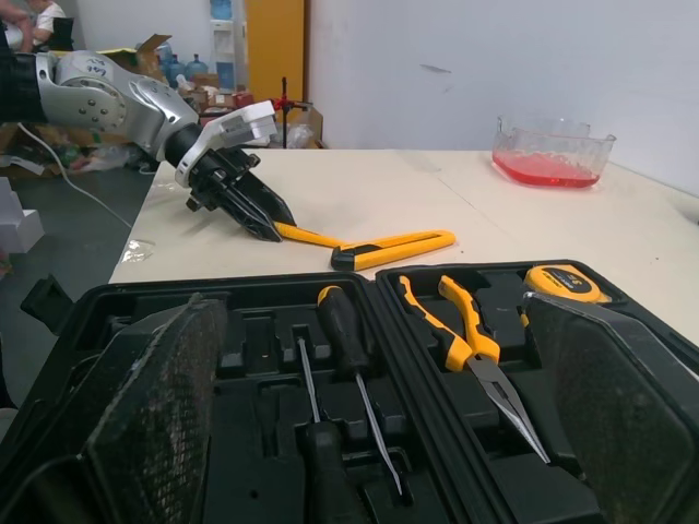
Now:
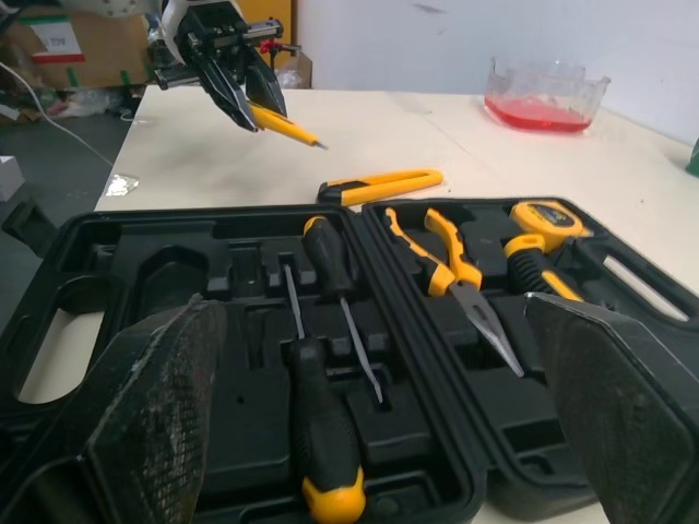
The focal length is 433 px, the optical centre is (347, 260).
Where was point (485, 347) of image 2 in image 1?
[507, 429]
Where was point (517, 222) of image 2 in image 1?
[532, 287]
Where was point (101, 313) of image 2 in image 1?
hidden
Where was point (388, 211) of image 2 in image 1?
[402, 279]
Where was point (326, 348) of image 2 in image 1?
[342, 432]
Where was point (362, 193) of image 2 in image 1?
[375, 257]
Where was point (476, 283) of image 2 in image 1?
[495, 356]
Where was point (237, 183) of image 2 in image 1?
[251, 249]
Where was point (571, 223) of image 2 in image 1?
[588, 288]
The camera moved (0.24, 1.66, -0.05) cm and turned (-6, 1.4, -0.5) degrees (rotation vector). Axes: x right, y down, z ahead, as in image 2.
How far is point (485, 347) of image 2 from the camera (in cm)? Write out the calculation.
Match in image 1: (507, 429)
Lens distortion: small
Without the rotation = (507, 429) rotated by (6, -1.4, 0.5) degrees = (489, 379)
Shift in y = 379 - 347 = 32 px
Pixels from centre = 379 - 260 = 119 px
Depth = (focal length × move down - pixels from centre × move ahead) / shift = (433 × 1.66 - 119 × (-0.05)) / 32 = (718.78 - (-5.95)) / 32 = 724.73 / 32 = 22.6 cm
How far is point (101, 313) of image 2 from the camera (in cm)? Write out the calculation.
Match in image 1: hidden, so can't triangulate
Depth ≈ 23.6 cm
